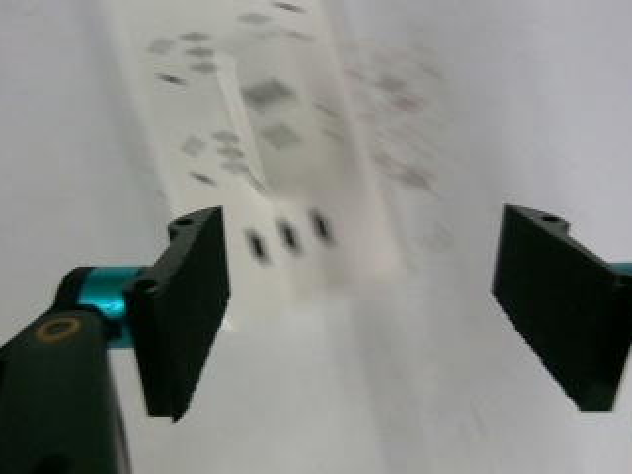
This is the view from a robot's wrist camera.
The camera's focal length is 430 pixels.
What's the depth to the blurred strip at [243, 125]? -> Approximately 17.8 centimetres.
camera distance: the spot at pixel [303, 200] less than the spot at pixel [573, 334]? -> No.
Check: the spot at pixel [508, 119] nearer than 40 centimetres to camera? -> Yes.
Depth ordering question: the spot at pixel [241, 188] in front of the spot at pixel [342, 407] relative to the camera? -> Yes.
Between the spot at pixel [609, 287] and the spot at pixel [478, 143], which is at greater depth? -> The spot at pixel [478, 143].
